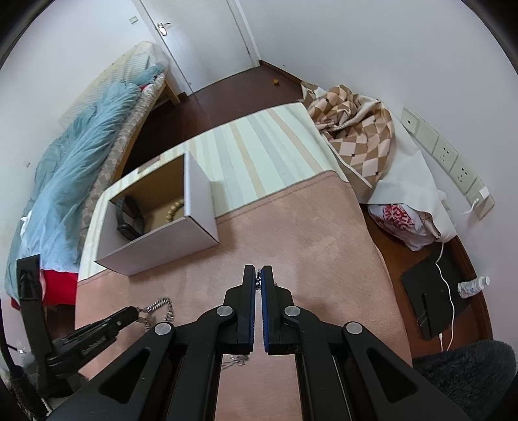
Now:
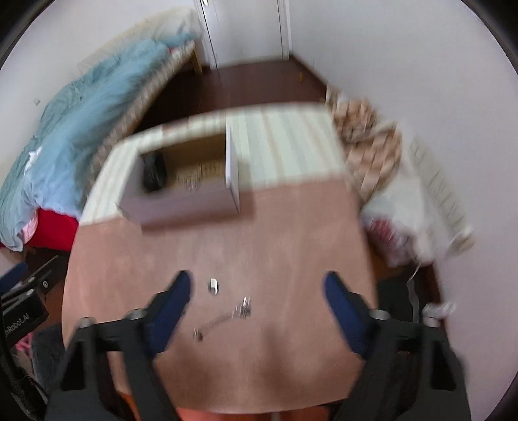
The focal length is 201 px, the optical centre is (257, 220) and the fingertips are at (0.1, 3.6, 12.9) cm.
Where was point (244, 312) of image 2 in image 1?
[239, 355]
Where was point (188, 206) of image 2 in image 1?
[159, 248]
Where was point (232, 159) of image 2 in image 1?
[194, 185]
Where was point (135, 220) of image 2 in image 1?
[118, 270]
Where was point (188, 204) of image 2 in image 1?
[158, 246]
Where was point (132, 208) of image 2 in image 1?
[108, 260]
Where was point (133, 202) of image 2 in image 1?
[107, 253]
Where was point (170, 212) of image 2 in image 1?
[145, 257]
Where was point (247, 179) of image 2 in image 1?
[222, 203]
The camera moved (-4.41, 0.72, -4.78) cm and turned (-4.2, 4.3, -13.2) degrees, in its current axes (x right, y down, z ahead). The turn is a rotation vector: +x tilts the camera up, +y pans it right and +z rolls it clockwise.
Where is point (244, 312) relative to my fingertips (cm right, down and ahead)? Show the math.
In image 1: (239, 355)
Lens distortion: too large to triangulate
Depth ≈ 22.9 cm
Right of the camera ≈ -1.7 cm
Down from the camera ≈ 11.4 cm
Offset = (right, down, depth) - fingertips = (-1.7, 11.4, 22.9) - (0.1, 3.6, 12.9) = (-1.8, 7.8, 10.0) cm
Between the fingers? no
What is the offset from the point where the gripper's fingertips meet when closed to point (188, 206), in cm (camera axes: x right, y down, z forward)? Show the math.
In image 1: (159, 248)
Lens distortion: too large to triangulate
Depth ≈ 26.9 cm
Right of the camera ≈ -9.7 cm
Down from the camera ≈ -1.9 cm
Offset = (right, down, depth) - fingertips = (-9.7, -1.9, 26.9) - (0.1, 3.6, 12.9) = (-9.8, -5.5, 14.0) cm
Between the fingers? no
